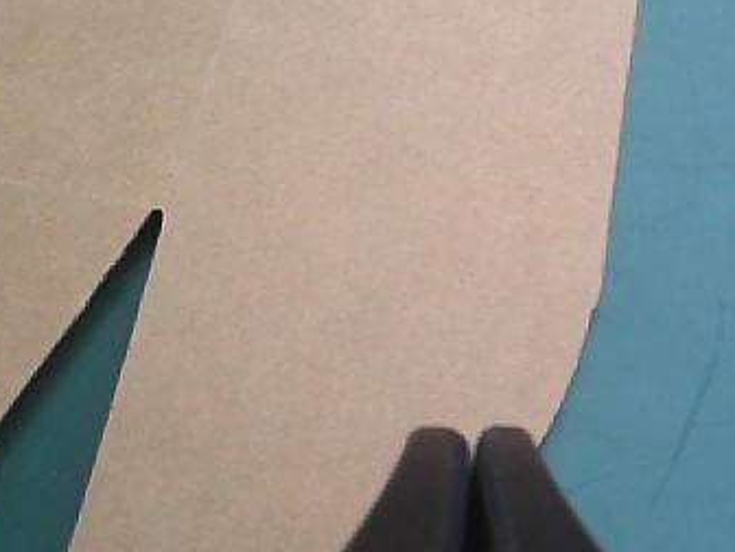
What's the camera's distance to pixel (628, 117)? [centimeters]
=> 25 cm
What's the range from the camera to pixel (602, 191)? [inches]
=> 10 in
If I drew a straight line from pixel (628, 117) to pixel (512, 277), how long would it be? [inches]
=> 2 in
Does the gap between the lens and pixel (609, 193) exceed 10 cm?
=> yep
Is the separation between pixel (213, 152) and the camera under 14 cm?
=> nope
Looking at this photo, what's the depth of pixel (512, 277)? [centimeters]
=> 23 cm
